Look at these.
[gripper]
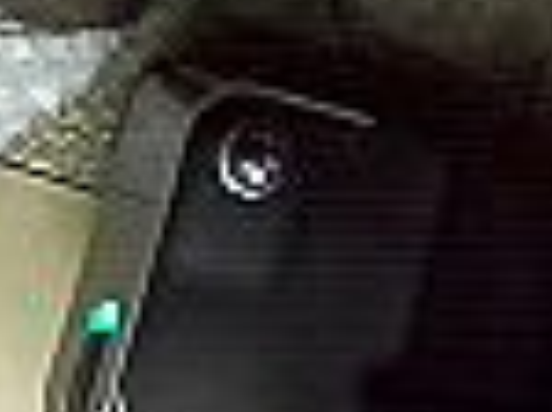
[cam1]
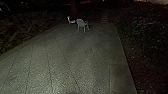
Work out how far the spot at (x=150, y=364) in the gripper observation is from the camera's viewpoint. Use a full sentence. The camera is separated from the spot at (x=150, y=364) in the gripper observation by 0.480 m.
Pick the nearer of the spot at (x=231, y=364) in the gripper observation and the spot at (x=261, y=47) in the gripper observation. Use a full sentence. Depth-wise, of the spot at (x=231, y=364) in the gripper observation and the spot at (x=261, y=47) in the gripper observation, the nearer is the spot at (x=231, y=364) in the gripper observation.
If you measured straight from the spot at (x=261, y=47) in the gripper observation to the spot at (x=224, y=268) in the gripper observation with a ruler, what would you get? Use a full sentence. Going straight from the spot at (x=261, y=47) in the gripper observation to the spot at (x=224, y=268) in the gripper observation covers 0.372 m.
